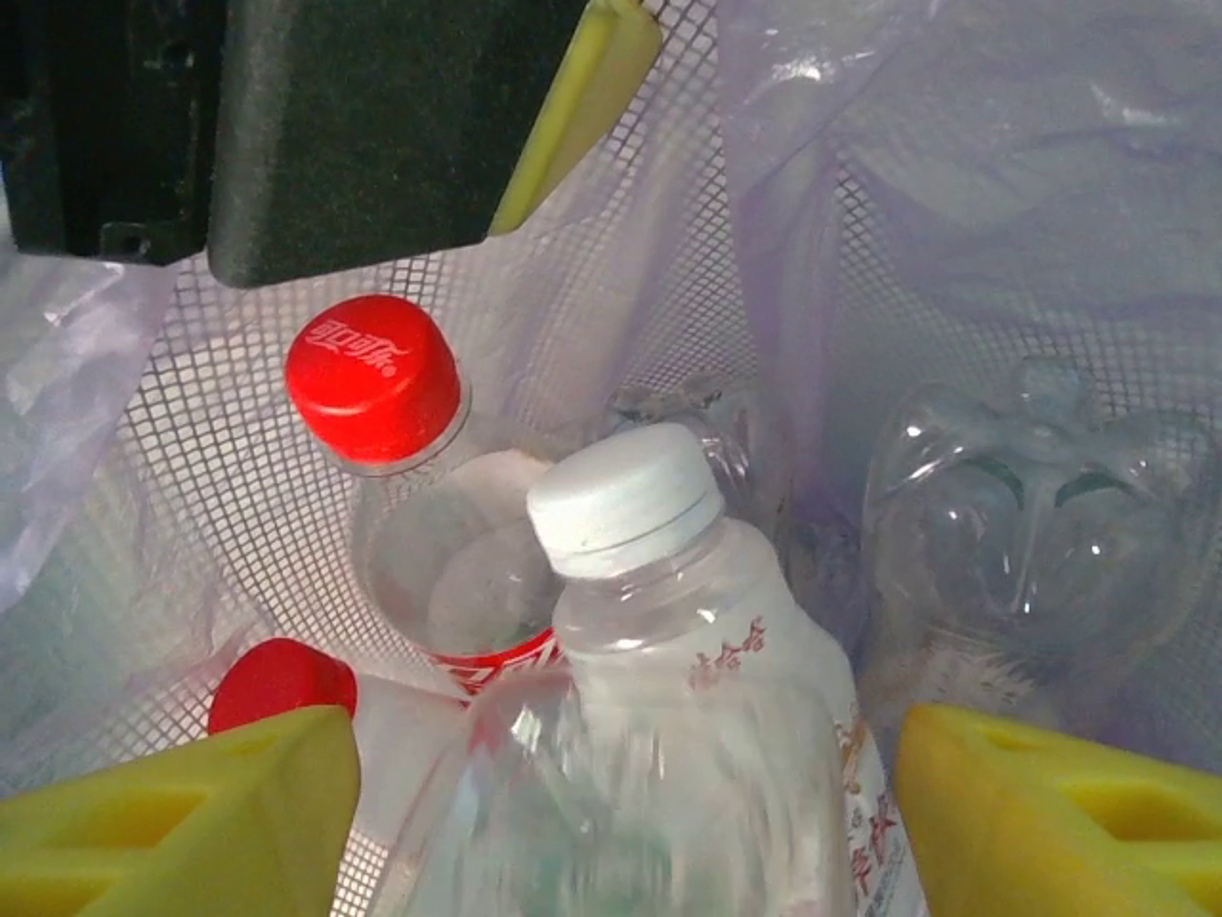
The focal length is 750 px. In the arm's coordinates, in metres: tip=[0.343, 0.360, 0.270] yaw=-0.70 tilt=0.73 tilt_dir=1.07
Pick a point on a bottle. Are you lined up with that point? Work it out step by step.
Bottle: pixel (676, 587)
Spot straight below the gripper: (675, 712)
Error right in the picture ≈ 0.001 m
Error up in the picture ≈ 0.025 m
Picture right, in the arm's axes = (cos(yaw), sin(yaw)) = (cos(-0.70), sin(-0.70)) = (0.765, -0.644)
Picture up, in the arm's axes = (-sin(yaw), cos(yaw)) = (0.644, 0.765)
Move = error right * picture right + error up * picture up = 0.001 * (0.765, -0.644) + 0.025 * (0.644, 0.765) = (0.017, 0.018) m
Target = tip + move = (0.343, 0.360) + (0.017, 0.018) = (0.360, 0.378) m
Distance to move = sqrt(0.017^2 + 0.018^2) = 0.025 m
Lined up (within 0.02 m)? 0.025 >= 0.02, so no
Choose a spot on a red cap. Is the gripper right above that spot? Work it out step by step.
Red cap: pixel (371, 373)
Spot straight below the gripper: (675, 712)
Error right in the picture ≈ -0.049 m
Error up in the picture ≈ 0.060 m
Picture right, in the arm's axes = (cos(yaw), sin(yaw)) = (cos(-0.70), sin(-0.70)) = (0.765, -0.644)
Picture up, in the arm's axes = (-sin(yaw), cos(yaw)) = (0.644, 0.765)
Move = error right * picture right + error up * picture up = -0.049 * (0.765, -0.644) + 0.060 * (0.644, 0.765) = (0.001, 0.077) m
Target = tip + move = (0.343, 0.360) + (0.001, 0.077) = (0.344, 0.437) m
Distance to move = sqrt(0.001^2 + 0.077^2) = 0.077 m
Lined up (within 0.02 m)? 0.077 >= 0.02, so no
